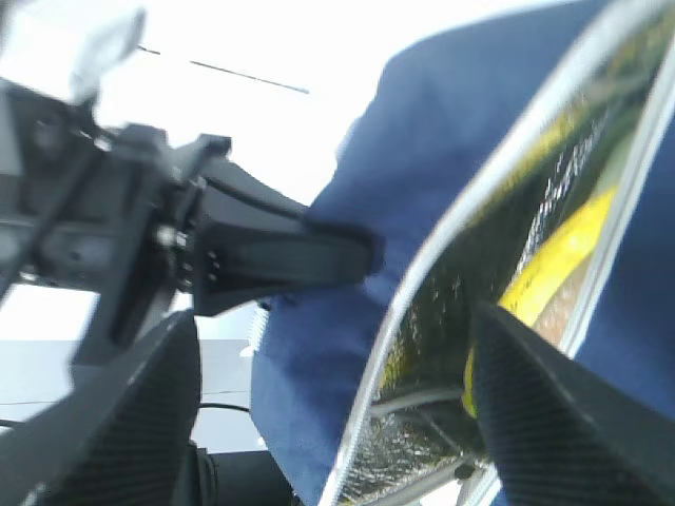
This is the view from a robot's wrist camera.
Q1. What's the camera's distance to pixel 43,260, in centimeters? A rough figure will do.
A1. 19 cm from the camera.

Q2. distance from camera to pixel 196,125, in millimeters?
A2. Around 732 mm.

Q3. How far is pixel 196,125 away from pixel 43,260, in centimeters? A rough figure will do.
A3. 57 cm

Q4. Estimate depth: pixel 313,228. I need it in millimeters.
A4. I'd estimate 218 mm.

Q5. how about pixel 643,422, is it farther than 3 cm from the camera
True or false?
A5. True.

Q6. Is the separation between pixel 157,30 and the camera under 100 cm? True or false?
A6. True.

